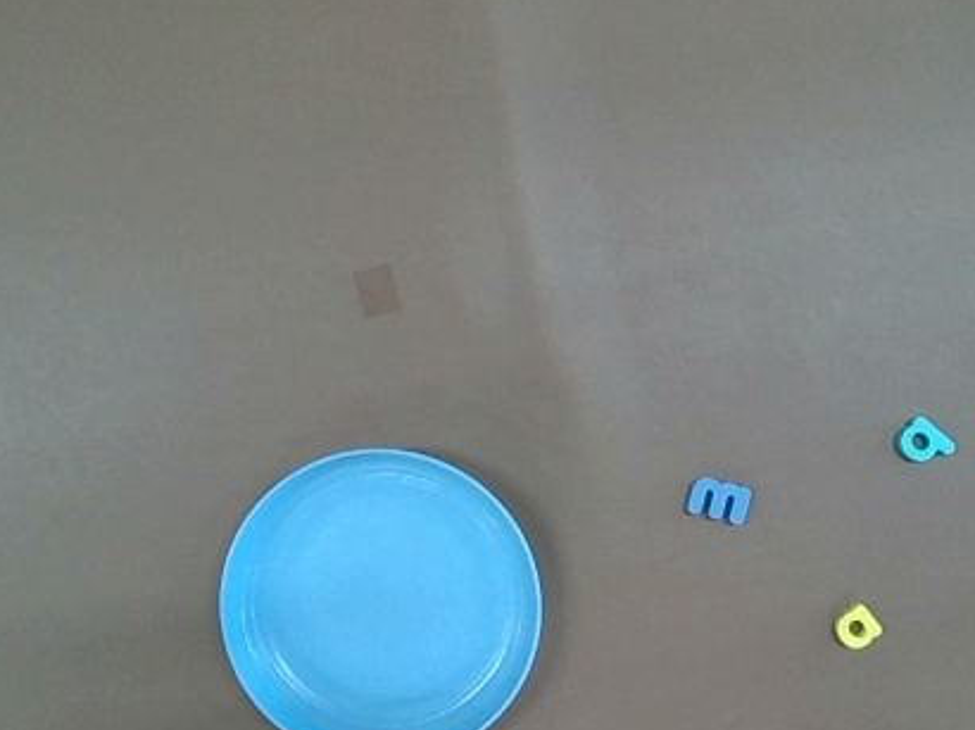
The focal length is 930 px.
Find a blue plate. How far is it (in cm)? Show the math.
Position in the image: (381, 607)
Edges: (219, 607), (543, 607)
Size in the image = 543 - 219 = 324 px
True size ≈ 19.9 cm
Distance = focal length * true size / size in the image = 930 * 19.9 / 324 = 57.1 cm
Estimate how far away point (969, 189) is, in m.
0.565
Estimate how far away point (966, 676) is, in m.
0.591
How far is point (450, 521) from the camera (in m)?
0.579
